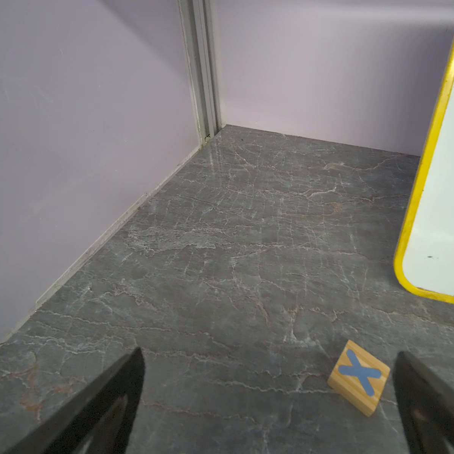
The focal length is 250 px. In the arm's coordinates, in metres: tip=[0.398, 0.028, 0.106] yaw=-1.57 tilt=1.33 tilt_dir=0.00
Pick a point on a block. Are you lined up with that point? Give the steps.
Block: at (359, 374)
Where the gripper would land if it went straight down: (257, 435)
Gap right in the picture: about 0.067 m
Gap up in the picture: about 0.027 m
Picture right, in the arm's axes = (cos(yaw), sin(yaw)) = (cos(-1.57), sin(-1.57)) = (0.001, -1.000)
Picture up, in the arm's axes = (-sin(yaw), cos(yaw)) = (1.000, 0.001)
Move = gap right * picture right + gap up * picture up = 0.067 * (0.001, -1.000) + 0.027 * (1.000, 0.001) = (0.027, -0.067) m
Target = tip + move = (0.398, 0.028) + (0.027, -0.067) = (0.425, -0.039) m
Distance to move = sqrt(0.027^2 + (-0.067)^2) = 0.072 m
Lined up (within 0.02 m)? 0.072 >= 0.02, so no
